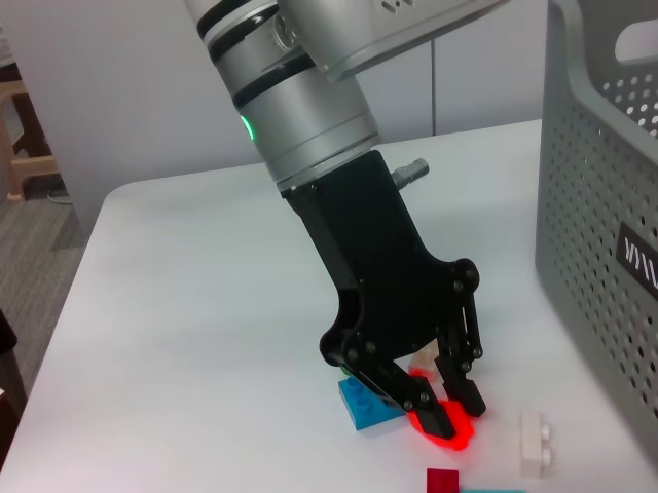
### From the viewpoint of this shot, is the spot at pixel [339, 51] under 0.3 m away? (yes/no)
yes

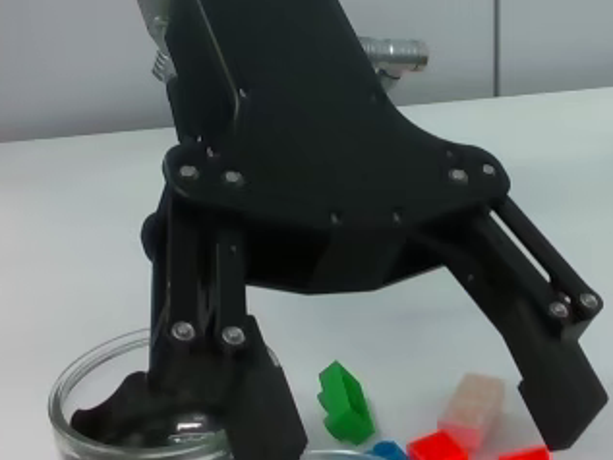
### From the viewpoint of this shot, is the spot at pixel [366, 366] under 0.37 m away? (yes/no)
no

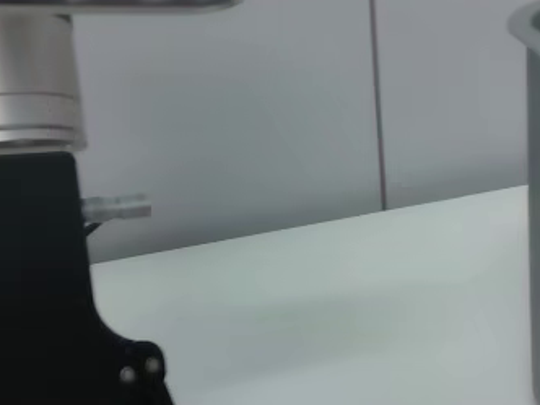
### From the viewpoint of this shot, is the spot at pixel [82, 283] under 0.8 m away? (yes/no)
yes

